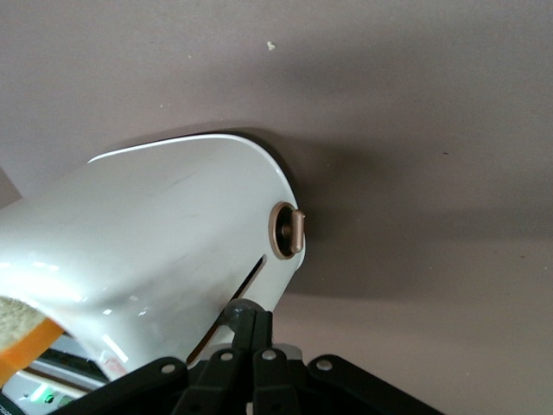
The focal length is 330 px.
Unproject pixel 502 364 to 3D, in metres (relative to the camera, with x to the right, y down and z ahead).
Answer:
(0.181, 0.127, 0.269)

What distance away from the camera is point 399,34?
17.9 cm

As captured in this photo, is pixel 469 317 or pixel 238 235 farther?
pixel 469 317

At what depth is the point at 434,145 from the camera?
202 millimetres

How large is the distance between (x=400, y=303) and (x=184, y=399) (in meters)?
0.235

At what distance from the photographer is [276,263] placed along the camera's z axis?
8.63 inches

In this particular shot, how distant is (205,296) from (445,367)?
0.820 ft

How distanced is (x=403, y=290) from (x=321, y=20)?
20.7 centimetres

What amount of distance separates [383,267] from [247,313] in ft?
0.502

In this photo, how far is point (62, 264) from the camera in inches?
5.59

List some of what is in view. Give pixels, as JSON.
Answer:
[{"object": "toaster button", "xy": [238, 313]}]

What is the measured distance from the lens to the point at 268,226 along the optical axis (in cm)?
21.4

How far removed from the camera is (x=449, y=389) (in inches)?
12.17

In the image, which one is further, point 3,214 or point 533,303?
point 533,303

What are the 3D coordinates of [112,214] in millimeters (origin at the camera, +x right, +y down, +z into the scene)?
(-84, 3, 165)

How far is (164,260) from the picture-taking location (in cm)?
15.0

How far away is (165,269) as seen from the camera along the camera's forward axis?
0.489ft

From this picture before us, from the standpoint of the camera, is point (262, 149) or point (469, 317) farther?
point (469, 317)
